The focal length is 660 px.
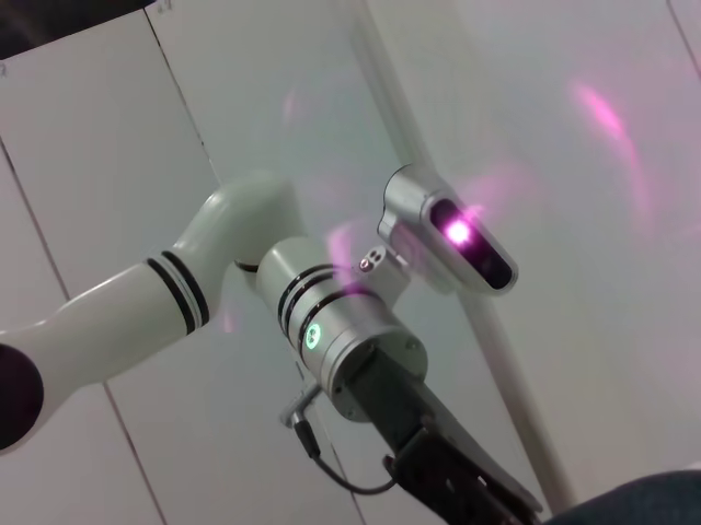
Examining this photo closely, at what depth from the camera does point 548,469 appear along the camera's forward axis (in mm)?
1200

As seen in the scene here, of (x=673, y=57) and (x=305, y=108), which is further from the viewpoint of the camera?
(x=305, y=108)

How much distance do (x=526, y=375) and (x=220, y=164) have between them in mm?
670

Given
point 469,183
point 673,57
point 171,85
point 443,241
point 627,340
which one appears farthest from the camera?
point 171,85

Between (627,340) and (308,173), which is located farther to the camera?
(308,173)

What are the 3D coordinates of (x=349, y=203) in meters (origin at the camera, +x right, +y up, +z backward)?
(-0.015, 0.113, -1.232)

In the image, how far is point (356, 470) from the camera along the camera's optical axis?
132.5 cm

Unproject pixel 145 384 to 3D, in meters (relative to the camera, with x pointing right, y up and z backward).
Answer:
(-0.408, -0.231, -1.280)

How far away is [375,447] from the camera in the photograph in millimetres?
1316

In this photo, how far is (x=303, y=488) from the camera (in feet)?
4.337

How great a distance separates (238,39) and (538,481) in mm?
992

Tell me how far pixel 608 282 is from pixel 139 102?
915 millimetres

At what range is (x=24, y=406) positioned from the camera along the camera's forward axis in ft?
1.178

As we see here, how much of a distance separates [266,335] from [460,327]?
375 mm

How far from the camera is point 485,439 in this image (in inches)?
49.97

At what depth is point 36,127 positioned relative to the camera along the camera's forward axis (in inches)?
49.40

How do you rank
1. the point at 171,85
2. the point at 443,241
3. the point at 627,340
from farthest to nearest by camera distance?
1. the point at 171,85
2. the point at 627,340
3. the point at 443,241

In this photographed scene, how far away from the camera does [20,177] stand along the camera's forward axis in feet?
4.134

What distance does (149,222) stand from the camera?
1.261m

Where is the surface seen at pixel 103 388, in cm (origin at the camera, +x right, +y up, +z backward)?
(-48.3, -23.7, -126.9)

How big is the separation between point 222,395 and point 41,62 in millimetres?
718

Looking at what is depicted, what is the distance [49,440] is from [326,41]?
0.901m

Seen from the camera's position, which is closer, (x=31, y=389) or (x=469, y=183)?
(x=31, y=389)
